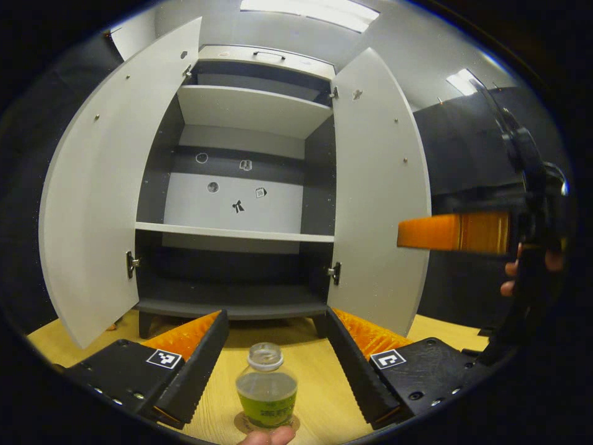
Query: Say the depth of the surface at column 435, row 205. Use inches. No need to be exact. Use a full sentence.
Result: In this image, the depth of the surface at column 435, row 205 is roughly 37 in.
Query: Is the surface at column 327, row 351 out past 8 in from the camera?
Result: Yes
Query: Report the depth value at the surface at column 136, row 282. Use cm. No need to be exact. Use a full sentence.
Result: In this image, the depth of the surface at column 136, row 282 is roughly 31 cm.
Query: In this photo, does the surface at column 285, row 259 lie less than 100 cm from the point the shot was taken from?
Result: Yes
